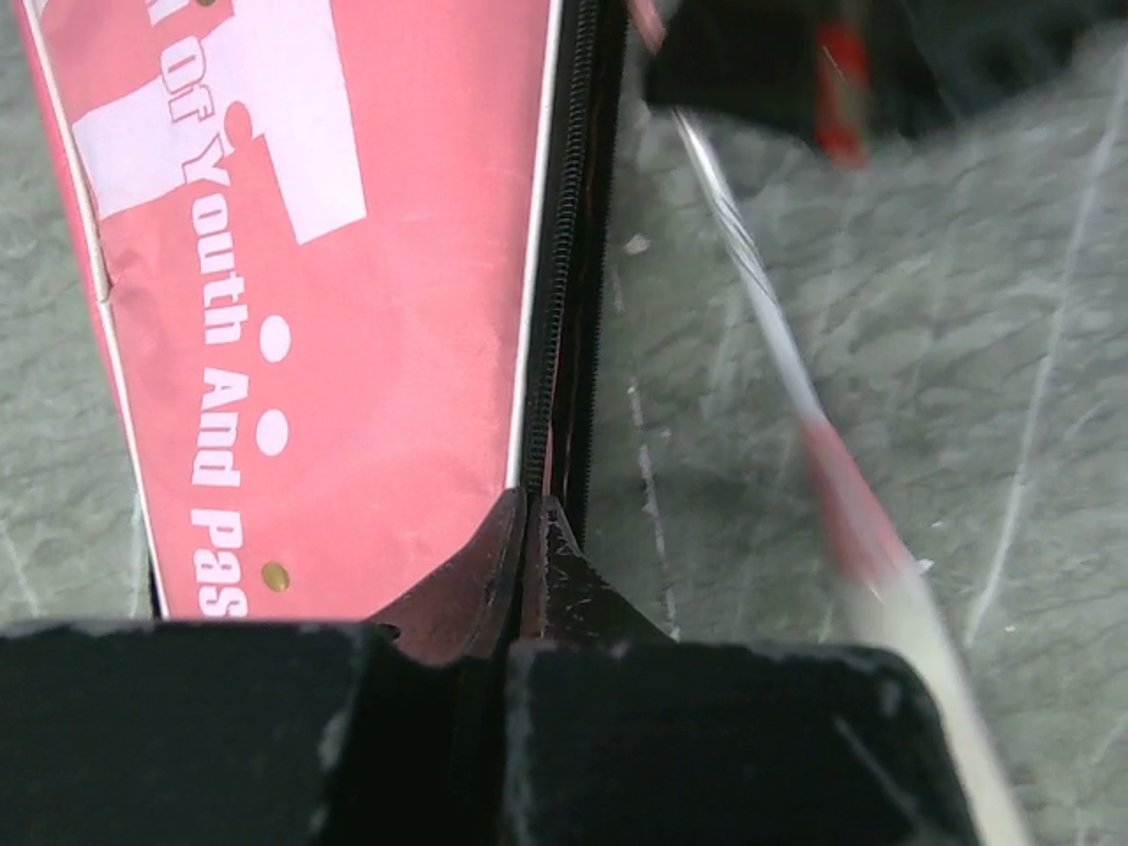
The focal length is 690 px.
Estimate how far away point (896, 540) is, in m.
0.228
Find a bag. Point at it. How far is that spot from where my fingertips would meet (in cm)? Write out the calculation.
Where the fingertips would meet: pixel (534, 509), depth ~ 14.9 cm
Bag: pixel (335, 201), depth ~ 16.7 cm
Forward = object depth - fingertip depth = 16.7 - 14.9 = 1.8 cm
Right of the fingertips ~ -4.9 cm
Down from the fingertips ~ -7.3 cm
Distance = sqrt(forward**2 + right**2 + down**2) = sqrt(1.8**2 + (-4.9)**2 + (-7.3)**2) = 9.0 cm
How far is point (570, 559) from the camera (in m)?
0.104
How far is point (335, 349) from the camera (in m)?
0.170
